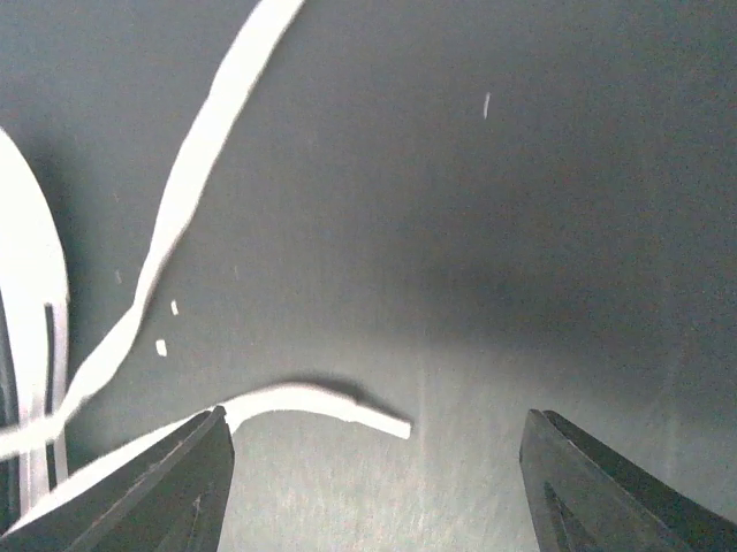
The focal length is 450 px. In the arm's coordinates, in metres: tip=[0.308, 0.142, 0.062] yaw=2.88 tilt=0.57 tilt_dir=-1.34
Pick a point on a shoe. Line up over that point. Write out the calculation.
Shoe: at (35, 290)
Spot straight below the gripper: (423, 385)
Gap right in the picture ~ -0.151 m
Gap up in the picture ~ 0.032 m
Picture right, in the arm's axes = (cos(yaw), sin(yaw)) = (cos(2.88), sin(2.88)) = (-0.966, 0.259)
Picture up, in the arm's axes = (-sin(yaw), cos(yaw)) = (-0.259, -0.966)
Move = gap right * picture right + gap up * picture up = -0.151 * (-0.966, 0.259) + 0.032 * (-0.259, -0.966) = (0.138, -0.070) m
Target = tip + move = (0.308, 0.142) + (0.138, -0.070) = (0.446, 0.072) m
Length of the move = sqrt(0.138**2 + (-0.070)**2) = 0.155 m
Already lined up (within 0.02 m)? 0.155 >= 0.02, so no
